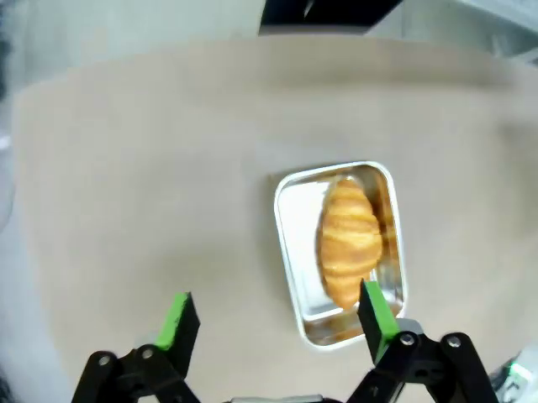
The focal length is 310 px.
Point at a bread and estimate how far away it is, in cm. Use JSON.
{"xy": [350, 247], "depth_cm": 31.1}
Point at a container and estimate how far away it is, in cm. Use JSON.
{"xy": [329, 327], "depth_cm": 33.9}
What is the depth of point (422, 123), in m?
0.367
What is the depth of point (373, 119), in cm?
35.5
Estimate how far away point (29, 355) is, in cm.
106.7
